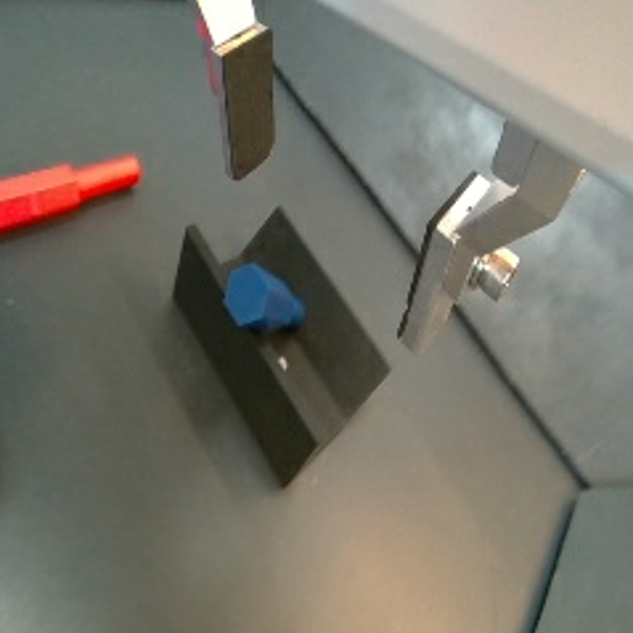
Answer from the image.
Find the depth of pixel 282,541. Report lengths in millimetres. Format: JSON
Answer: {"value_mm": 229}
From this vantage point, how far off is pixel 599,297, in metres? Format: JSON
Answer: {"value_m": 0.374}
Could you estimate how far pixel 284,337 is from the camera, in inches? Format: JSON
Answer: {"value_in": 11.3}
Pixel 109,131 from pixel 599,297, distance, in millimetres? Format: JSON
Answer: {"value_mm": 428}
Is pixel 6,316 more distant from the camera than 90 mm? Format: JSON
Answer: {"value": true}
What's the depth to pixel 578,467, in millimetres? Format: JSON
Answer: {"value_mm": 361}
